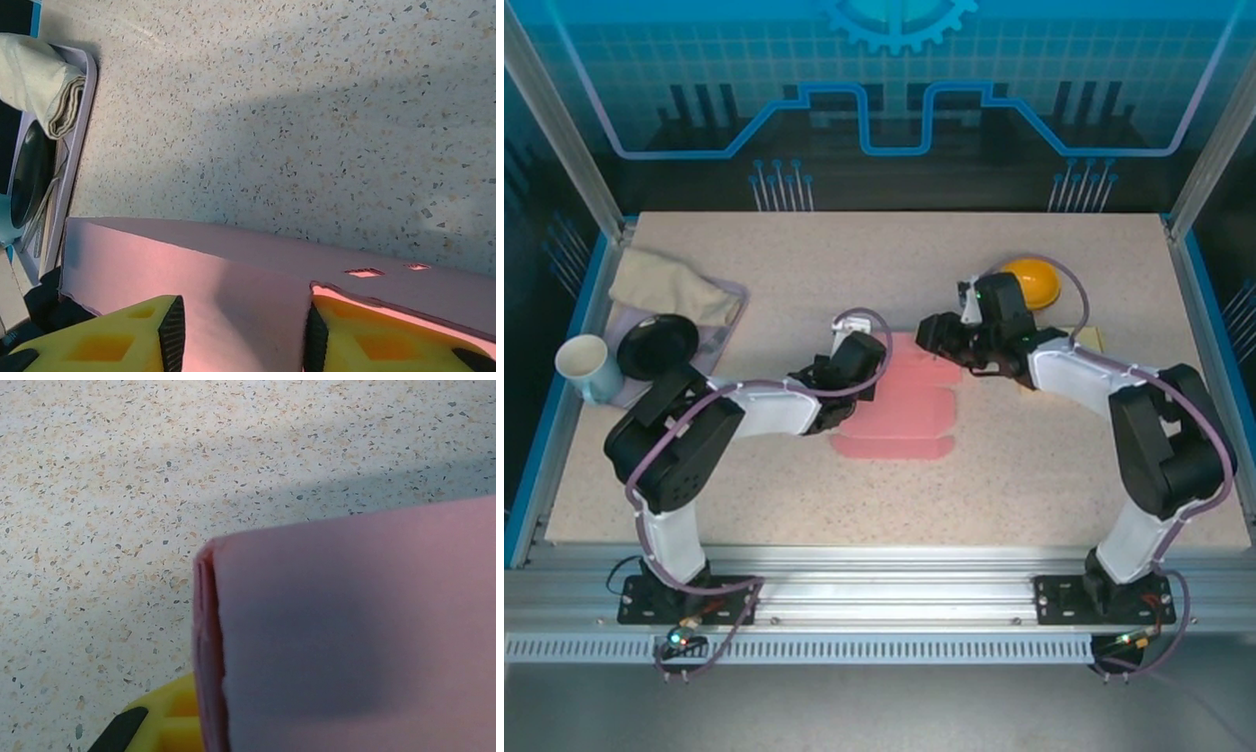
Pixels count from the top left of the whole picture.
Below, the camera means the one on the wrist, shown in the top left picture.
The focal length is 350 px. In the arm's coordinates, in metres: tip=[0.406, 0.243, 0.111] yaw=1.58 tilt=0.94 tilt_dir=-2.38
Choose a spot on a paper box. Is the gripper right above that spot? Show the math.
Paper box: at (245, 269)
Going straight down, the gripper lands at: (242, 313)
Error right in the image ≈ 0.002 m
Error up in the image ≈ 0.011 m
Image right, in the arm's axes = (cos(yaw), sin(yaw)) = (cos(1.58), sin(1.58)) = (-0.009, 1.000)
Image up, in the arm's axes = (-sin(yaw), cos(yaw)) = (-1.000, -0.009)
Move = error right · image right + error up · image up = 0.002 · (-0.009, 1.000) + 0.011 · (-1.000, -0.009) = (-0.011, 0.002) m
New position = tip + move = (0.406, 0.243) + (-0.011, 0.002) = (0.395, 0.245) m
Distance to move = √((-0.011)² + 0.002²) = 0.011 m
Lined up (within 0.02 m)? 0.011 < 0.02, so yes
